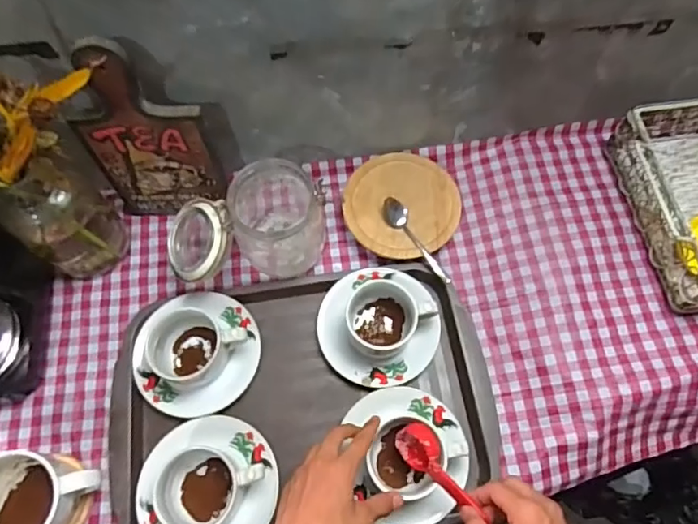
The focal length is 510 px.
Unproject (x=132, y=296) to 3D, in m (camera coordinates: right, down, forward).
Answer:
(-0.279, 0.044, 0.665)

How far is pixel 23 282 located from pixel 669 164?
85.1cm

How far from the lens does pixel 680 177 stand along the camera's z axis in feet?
2.222

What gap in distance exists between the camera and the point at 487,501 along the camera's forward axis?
0.468m

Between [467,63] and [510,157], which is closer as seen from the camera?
[467,63]

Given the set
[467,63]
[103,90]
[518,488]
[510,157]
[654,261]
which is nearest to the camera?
[518,488]

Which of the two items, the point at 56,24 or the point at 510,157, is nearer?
the point at 56,24

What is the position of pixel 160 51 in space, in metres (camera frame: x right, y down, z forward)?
(-0.184, -0.205, 0.498)

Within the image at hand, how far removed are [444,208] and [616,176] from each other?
234 mm

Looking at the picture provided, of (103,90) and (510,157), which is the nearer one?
(103,90)

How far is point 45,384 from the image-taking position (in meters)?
0.619

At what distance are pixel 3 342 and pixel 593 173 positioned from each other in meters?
0.756

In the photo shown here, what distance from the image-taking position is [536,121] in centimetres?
68.1

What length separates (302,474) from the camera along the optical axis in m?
0.468

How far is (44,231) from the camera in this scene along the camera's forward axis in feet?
2.000

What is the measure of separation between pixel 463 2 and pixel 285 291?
382 mm

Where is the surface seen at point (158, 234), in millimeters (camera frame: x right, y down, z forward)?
(-259, -38, 701)

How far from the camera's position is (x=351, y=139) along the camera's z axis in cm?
66.7

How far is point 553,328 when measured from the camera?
2.013 feet

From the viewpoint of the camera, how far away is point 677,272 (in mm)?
594

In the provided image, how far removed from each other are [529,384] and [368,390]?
0.192 metres

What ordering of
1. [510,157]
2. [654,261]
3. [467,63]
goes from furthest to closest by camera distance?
[510,157], [654,261], [467,63]

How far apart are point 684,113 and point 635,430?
0.412m
